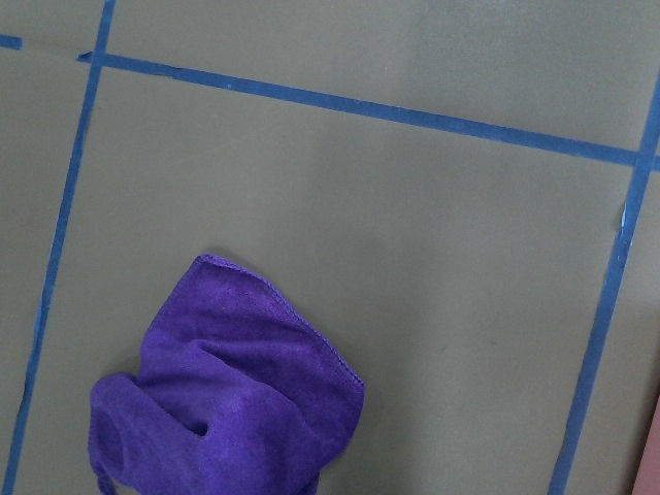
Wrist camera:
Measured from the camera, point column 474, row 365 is 0.324 m away.
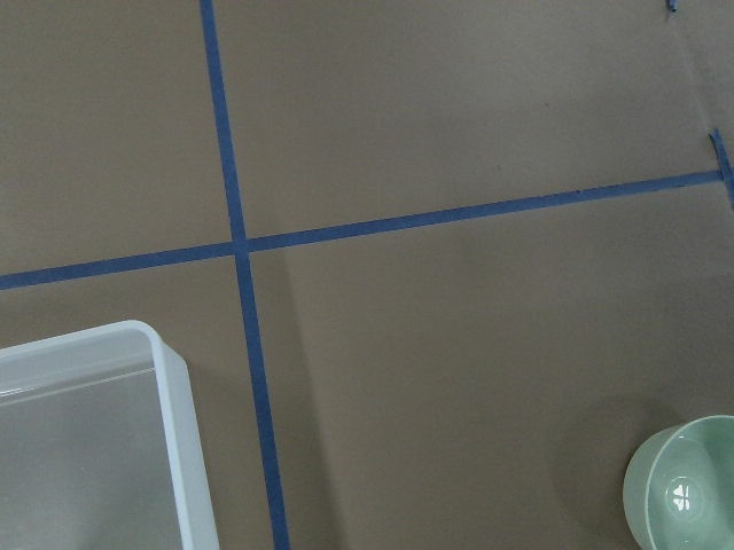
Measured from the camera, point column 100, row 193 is 0.376 m away.
